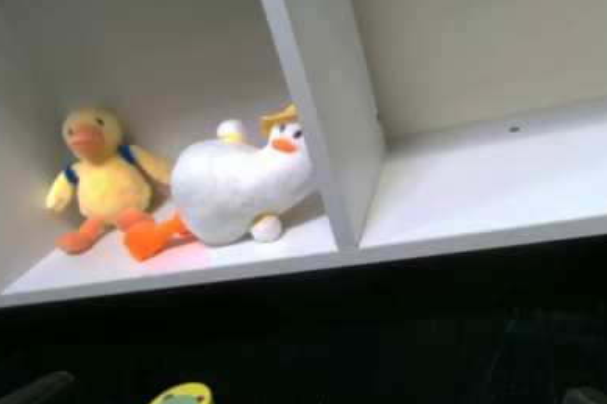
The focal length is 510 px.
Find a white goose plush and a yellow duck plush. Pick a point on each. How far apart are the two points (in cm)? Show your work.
White goose plush: pixel (241, 181), depth ~ 35.1 cm
Yellow duck plush: pixel (105, 180), depth ~ 46.0 cm
Gap in the image plane ~ 14.1 cm
Depth gap = 46.0 - 35.1 = 10.9 cm
Distance = sqrt(gap in the image plane**2 + depth gap**2) = sqrt(14.1**2 + 10.9**2) = 17.8 cm
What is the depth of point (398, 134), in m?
0.486
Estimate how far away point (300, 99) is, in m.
0.284
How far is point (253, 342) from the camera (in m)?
0.417
